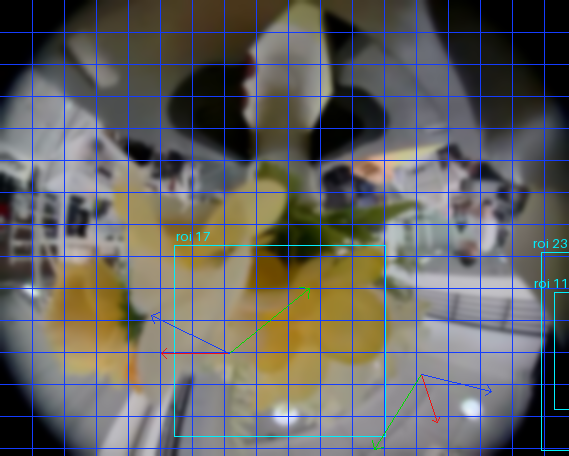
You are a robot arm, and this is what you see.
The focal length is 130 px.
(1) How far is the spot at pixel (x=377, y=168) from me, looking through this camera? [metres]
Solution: 0.62
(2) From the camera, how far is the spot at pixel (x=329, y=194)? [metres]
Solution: 1.51
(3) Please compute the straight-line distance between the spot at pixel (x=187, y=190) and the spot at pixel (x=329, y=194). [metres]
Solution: 1.88
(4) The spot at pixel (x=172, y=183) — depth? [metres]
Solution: 2.14
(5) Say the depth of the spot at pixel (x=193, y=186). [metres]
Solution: 1.62
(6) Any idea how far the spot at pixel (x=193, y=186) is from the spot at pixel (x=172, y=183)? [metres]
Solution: 1.11
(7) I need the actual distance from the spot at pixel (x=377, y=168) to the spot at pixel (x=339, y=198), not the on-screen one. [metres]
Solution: 1.06
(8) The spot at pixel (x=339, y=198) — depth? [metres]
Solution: 1.66
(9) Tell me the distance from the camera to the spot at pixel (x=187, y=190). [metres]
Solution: 1.60
